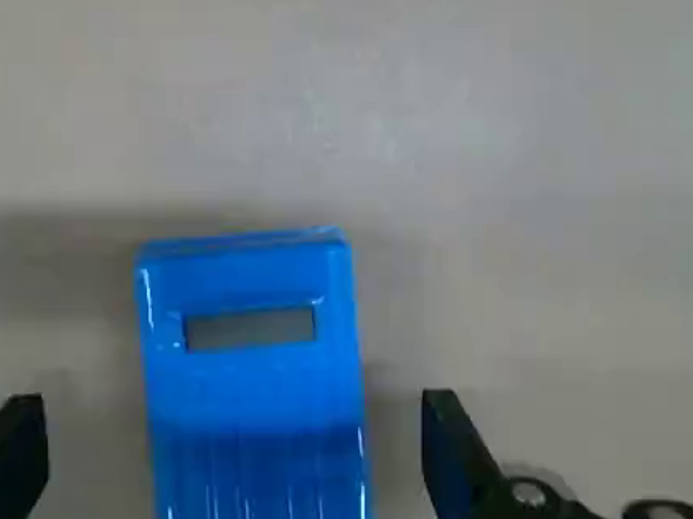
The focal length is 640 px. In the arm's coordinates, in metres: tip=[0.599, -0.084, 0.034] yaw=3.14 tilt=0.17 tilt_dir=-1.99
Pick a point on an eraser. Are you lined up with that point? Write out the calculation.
Eraser: pixel (251, 394)
Spot straight below the gripper: (239, 395)
Offset right in the picture ≈ 0.003 m
Offset up in the picture ≈ 0.003 m
Picture right, in the arm's axes = (cos(yaw), sin(yaw)) = (cos(3.14), sin(3.14)) = (-1.000, 0.002)
Picture up, in the arm's axes = (-sin(yaw), cos(yaw)) = (-0.002, -1.000)
Move = offset right · picture right + offset up · picture up = 0.003 · (-1.000, 0.002) + 0.003 · (-0.002, -1.000) = (-0.003, -0.003) m
Target = tip + move = (0.599, -0.084) + (-0.003, -0.003) = (0.596, -0.087) m
Distance to move = √((-0.003)² + (-0.003)²) = 0.004 m
Lined up (within 0.02 m)? 0.004 < 0.02, so yes
